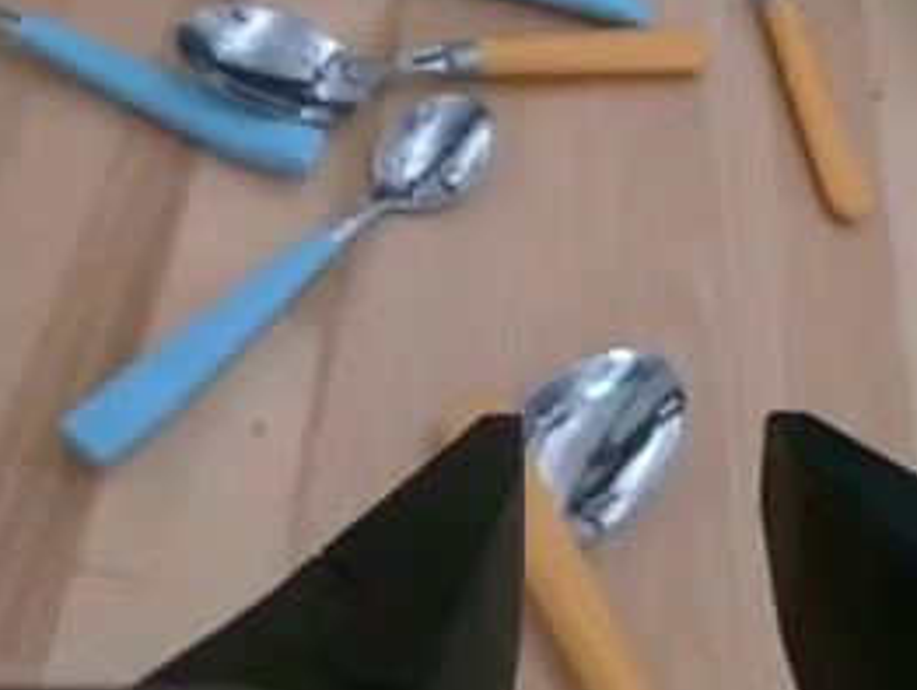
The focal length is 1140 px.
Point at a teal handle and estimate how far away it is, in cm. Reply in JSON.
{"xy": [131, 408], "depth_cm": 26.3}
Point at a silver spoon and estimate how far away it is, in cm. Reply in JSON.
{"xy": [435, 148], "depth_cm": 33.5}
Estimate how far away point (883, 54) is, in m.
0.460
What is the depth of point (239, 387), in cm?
28.4
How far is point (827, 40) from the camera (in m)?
0.450
